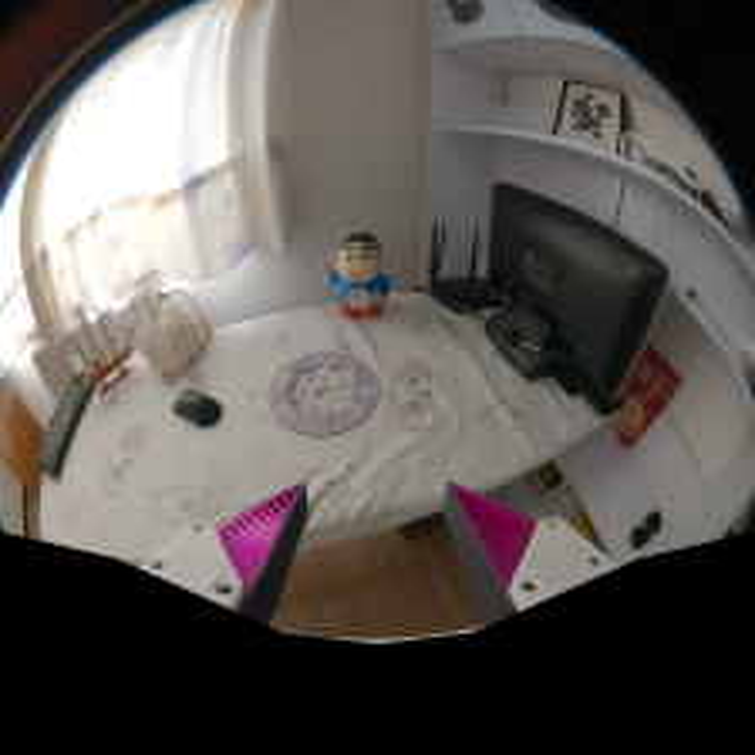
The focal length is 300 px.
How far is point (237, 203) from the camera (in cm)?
69.2
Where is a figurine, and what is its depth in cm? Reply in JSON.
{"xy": [358, 274], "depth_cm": 64.4}
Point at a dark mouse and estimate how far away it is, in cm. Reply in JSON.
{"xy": [200, 409], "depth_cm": 49.6}
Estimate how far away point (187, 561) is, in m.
0.067
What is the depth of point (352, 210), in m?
0.847
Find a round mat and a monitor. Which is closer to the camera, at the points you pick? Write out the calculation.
Round mat: at (311, 392), depth: about 57.4 cm
Monitor: at (574, 294), depth: about 47.2 cm
Compare the depths: 47.2 < 57.4
Closer to the camera: monitor
